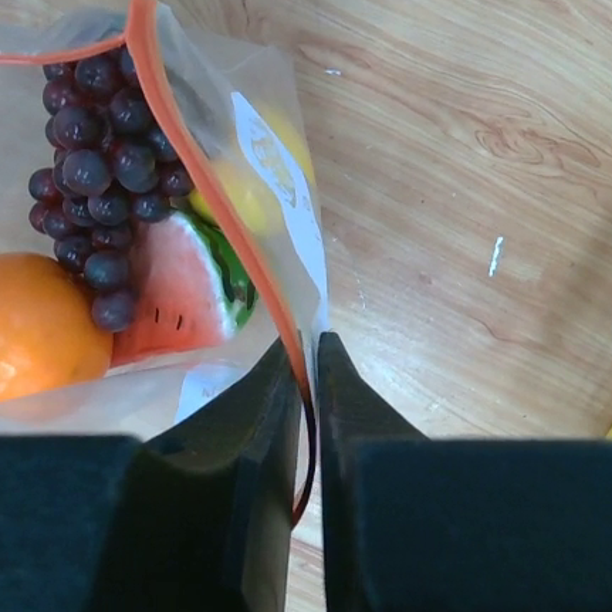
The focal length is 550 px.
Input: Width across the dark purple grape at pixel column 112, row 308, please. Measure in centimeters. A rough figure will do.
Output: 2 centimeters.
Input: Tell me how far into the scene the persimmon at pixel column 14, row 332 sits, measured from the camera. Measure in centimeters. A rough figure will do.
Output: 22 centimeters.
